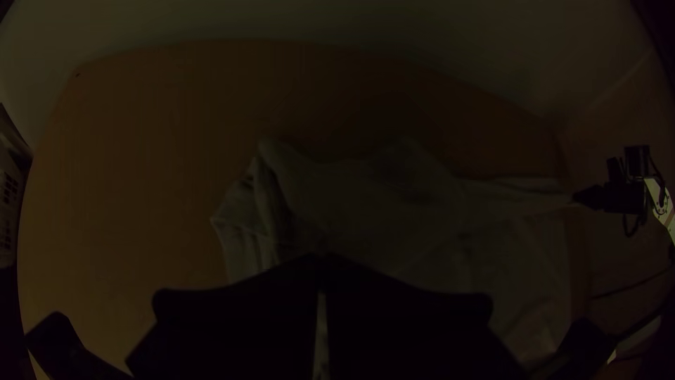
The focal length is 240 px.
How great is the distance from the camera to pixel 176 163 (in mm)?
203

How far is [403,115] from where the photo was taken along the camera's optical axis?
30.6 centimetres

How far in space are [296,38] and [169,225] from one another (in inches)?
12.03

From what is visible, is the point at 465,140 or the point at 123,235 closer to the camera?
the point at 123,235

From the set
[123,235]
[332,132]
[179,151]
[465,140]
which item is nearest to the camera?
[123,235]

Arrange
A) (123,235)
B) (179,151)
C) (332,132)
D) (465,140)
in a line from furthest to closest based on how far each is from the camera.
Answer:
(465,140), (332,132), (179,151), (123,235)

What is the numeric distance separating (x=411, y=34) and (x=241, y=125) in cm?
30.3

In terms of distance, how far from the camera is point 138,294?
0.484ft

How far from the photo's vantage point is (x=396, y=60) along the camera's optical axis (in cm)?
36.6

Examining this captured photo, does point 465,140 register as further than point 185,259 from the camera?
Yes

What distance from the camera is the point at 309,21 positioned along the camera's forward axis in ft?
0.93

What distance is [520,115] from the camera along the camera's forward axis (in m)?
0.47

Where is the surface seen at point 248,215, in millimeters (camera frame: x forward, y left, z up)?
(159, 50, -15)

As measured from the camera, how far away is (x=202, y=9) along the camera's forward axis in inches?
8.84

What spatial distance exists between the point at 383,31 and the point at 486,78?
28.1 centimetres

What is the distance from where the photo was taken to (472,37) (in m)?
0.30

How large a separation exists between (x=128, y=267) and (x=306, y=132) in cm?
22.2

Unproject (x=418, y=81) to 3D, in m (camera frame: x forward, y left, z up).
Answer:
(0.359, -0.164, 0.190)

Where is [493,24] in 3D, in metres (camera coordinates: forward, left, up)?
(0.262, -0.298, 0.294)

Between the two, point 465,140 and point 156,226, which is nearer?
point 156,226

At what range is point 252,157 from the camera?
0.737 feet

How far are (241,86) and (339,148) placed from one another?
14.0 cm

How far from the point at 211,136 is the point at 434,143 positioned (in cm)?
27.3
